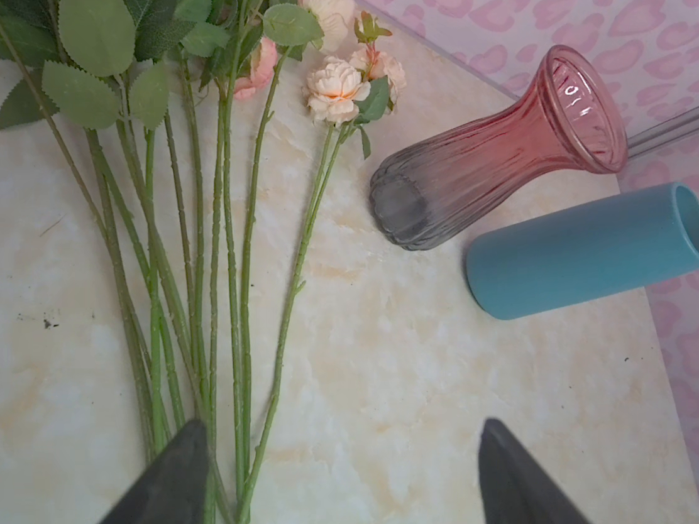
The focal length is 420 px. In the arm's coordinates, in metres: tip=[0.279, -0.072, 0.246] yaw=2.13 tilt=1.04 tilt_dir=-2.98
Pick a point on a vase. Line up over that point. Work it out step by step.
Vase: at (446, 180)
Going straight down, the gripper lands at: (130, 431)
Gap right in the picture ≈ 0.205 m
Gap up in the picture ≈ 0.184 m
Picture right, in the arm's axes = (cos(yaw), sin(yaw)) = (cos(2.13), sin(2.13)) = (-0.531, 0.848)
Picture up, in the arm's axes = (-sin(yaw), cos(yaw)) = (-0.848, -0.531)
Move = gap right × picture right + gap up × picture up = 0.205 × (-0.531, 0.848) + 0.184 × (-0.848, -0.531) = (-0.265, 0.076) m
Target = tip + move = (0.279, -0.072) + (-0.265, 0.076) = (0.014, 0.004) m
Distance to move = √((-0.265)² + 0.076²) = 0.276 m
Lined up to begin with (within 0.02 m)? 0.276 ≥ 0.02, so no
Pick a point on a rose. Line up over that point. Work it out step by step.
Rose: at (337, 85)
Going straight down, the gripper lands at: (130, 431)
Gap right in the picture ≈ 0.125 m
Gap up in the picture ≈ 0.285 m
Picture right, in the arm's axes = (cos(yaw), sin(yaw)) = (cos(2.13), sin(2.13)) = (-0.531, 0.848)
Picture up, in the arm's axes = (-sin(yaw), cos(yaw)) = (-0.848, -0.531)
Move = gap right × picture right + gap up × picture up = 0.125 × (-0.531, 0.848) + 0.285 × (-0.848, -0.531) = (-0.308, -0.045) m
Target = tip + move = (0.279, -0.072) + (-0.308, -0.045) = (-0.029, -0.117) m
Distance to move = √((-0.308)² + (-0.045)²) = 0.311 m
Lined up to begin with (within 0.02 m)? 0.311 ≥ 0.02, so no
